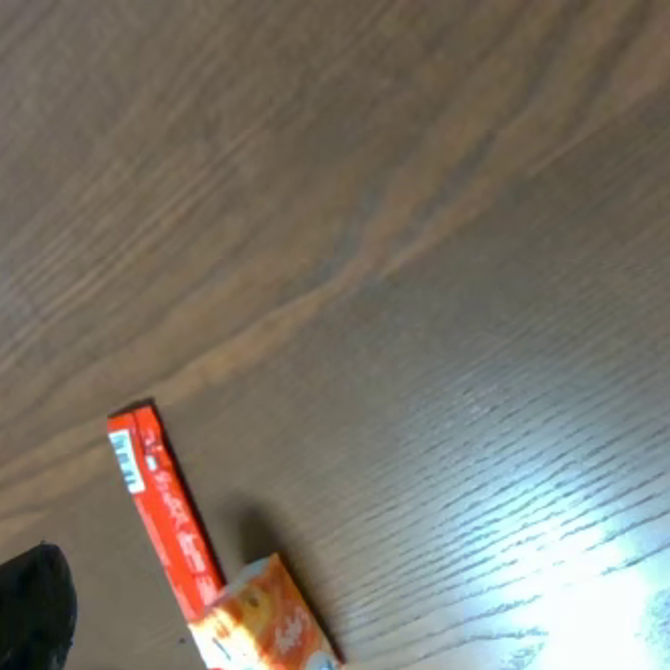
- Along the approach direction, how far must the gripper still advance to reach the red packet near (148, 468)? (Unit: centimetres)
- Approximately 21.1 cm.
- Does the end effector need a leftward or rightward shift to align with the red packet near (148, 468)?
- Going by the photo, left.
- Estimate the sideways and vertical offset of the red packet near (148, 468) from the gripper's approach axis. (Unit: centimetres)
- It's 12.7 cm left and 11.9 cm down.
